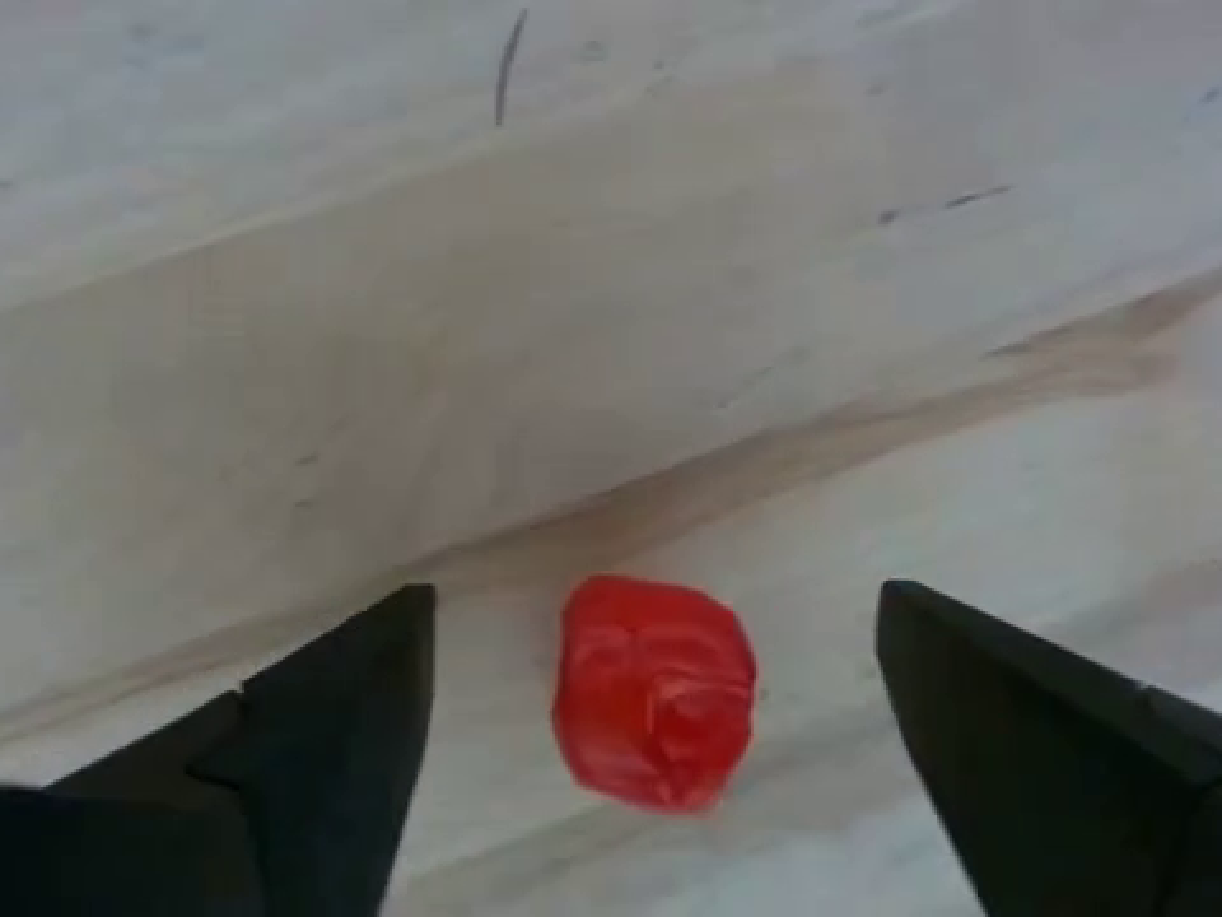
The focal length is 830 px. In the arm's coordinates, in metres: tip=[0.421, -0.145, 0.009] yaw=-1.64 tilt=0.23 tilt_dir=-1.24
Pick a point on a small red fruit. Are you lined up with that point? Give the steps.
Small red fruit: at (655, 689)
Spot straight below the gripper: (652, 610)
Error right in the image ≈ -0.005 m
Error up in the image ≈ -0.002 m
Image right, in the arm's axes = (cos(yaw), sin(yaw)) = (cos(-1.64), sin(-1.64)) = (-0.069, -0.998)
Image up, in the arm's axes = (-sin(yaw), cos(yaw)) = (0.998, -0.069)
Move = error right * image right + error up * image up = -0.005 * (-0.069, -0.998) + (-0.002) * (0.998, -0.069) = (-0.002, 0.005) m
Goal = tip + move = (0.421, -0.145) + (-0.002, 0.005) = (0.419, -0.140) m
Length of the move = sqrt((-0.002)^2 + 0.005^2) = 0.005 m
Lined up (within 0.02 m)? 0.005 < 0.02, so yes
